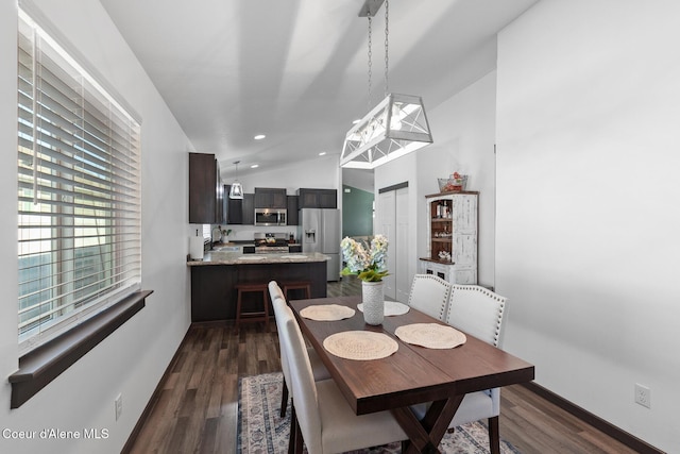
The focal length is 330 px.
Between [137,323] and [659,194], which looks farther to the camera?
[137,323]

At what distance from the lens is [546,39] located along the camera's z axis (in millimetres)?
2416

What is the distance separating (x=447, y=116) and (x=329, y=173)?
4.60 meters

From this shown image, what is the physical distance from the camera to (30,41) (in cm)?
114

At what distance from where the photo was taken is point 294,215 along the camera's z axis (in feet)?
27.2

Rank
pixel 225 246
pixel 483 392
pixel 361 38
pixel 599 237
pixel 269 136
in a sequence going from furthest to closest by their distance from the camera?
pixel 225 246 > pixel 269 136 > pixel 361 38 > pixel 599 237 > pixel 483 392

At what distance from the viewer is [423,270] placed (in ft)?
14.4

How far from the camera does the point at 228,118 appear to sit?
12.5 feet

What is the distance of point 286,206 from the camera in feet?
26.9

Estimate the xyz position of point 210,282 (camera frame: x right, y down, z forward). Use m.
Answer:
(-1.71, 0.73, 4.38)

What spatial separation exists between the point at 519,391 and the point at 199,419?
238 centimetres

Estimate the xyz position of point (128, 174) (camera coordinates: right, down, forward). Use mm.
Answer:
(-1334, -328, 2080)

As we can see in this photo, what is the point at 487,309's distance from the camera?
1912 mm

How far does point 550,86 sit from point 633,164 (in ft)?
2.74

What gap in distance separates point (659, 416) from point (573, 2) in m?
2.58

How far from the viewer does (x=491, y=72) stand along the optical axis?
350 cm

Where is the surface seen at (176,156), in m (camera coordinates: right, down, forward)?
(-1.70, -0.73, 3.44)

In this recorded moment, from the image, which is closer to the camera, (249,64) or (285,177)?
(249,64)

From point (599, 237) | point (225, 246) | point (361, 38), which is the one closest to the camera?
point (599, 237)

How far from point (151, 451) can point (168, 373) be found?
3.44ft

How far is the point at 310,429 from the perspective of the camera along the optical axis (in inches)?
52.5

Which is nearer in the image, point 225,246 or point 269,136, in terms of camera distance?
point 269,136

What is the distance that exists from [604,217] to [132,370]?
3.07 m
